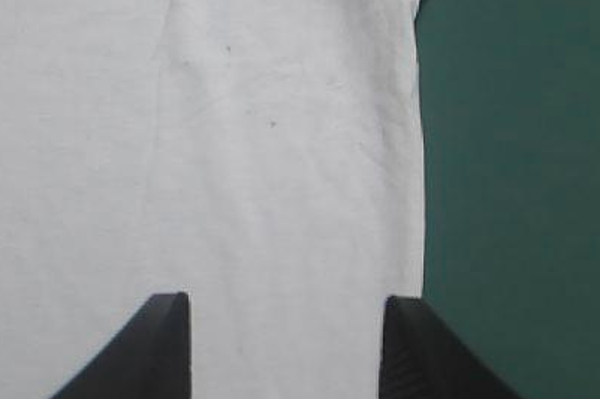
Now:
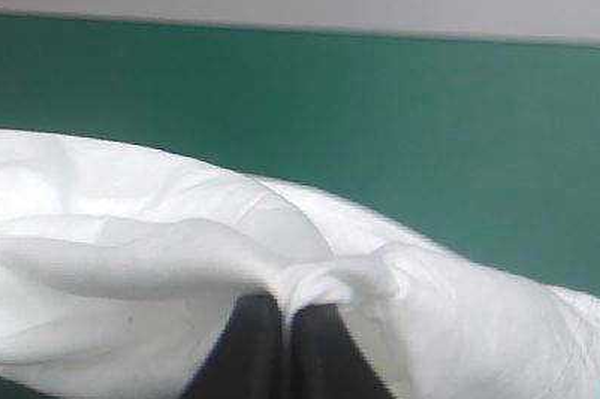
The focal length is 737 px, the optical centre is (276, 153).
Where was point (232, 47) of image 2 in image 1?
out of view
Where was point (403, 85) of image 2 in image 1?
out of view
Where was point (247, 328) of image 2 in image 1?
on the gripper
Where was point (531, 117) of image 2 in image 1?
out of view
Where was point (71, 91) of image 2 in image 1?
out of view
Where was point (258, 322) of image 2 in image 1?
on the gripper
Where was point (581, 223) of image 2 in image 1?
out of view
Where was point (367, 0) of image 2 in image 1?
out of view
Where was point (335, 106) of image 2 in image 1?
out of view
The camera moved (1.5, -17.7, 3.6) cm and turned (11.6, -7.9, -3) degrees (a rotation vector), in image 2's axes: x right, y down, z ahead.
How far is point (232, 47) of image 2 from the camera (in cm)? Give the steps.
In image 1: out of view, so can't triangulate
Estimated depth ≈ 57.0 cm
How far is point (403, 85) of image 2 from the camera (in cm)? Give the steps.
In image 1: out of view, so can't triangulate
Estimated depth ≈ 52.0 cm
